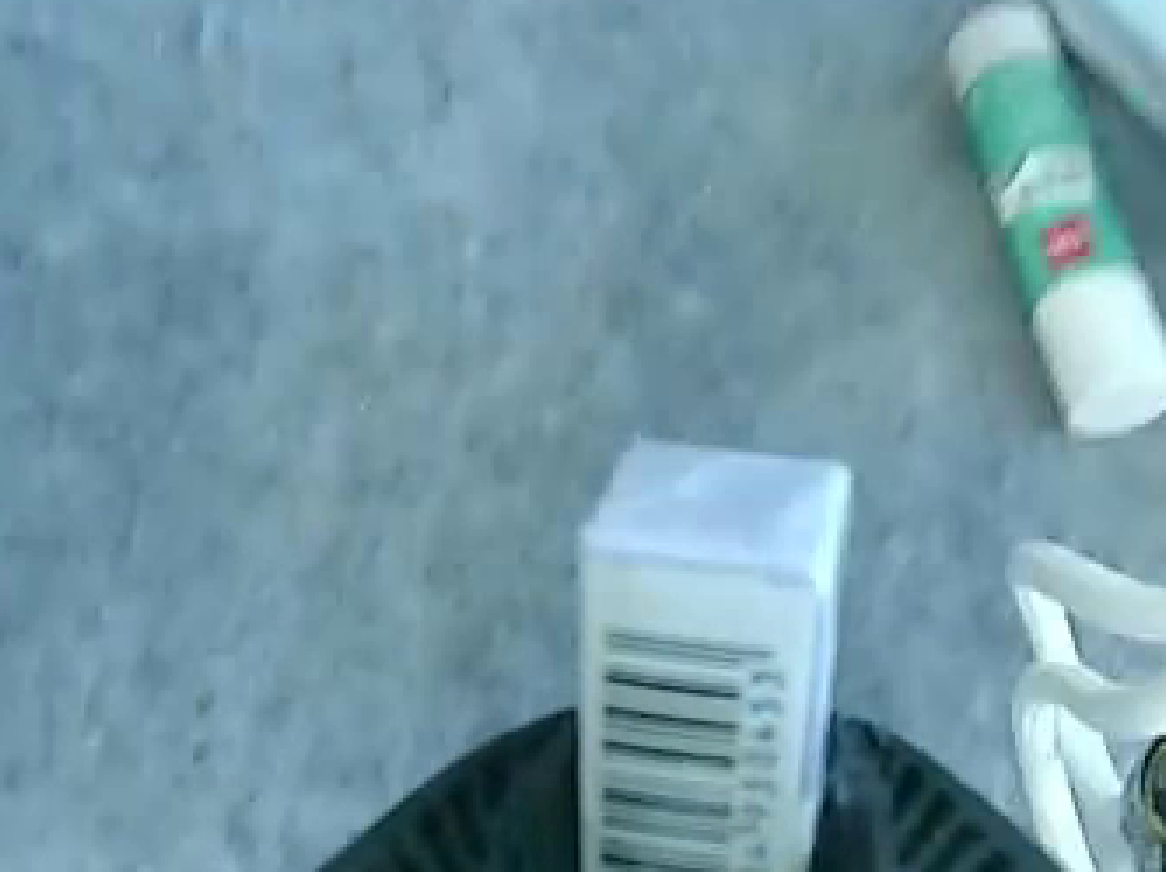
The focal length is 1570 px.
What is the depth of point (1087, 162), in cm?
28.7
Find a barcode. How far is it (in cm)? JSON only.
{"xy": [670, 695], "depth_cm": 11.1}
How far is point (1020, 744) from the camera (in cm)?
24.7
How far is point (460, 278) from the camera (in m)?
0.261
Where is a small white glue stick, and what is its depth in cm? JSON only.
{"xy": [1115, 372], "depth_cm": 27.7}
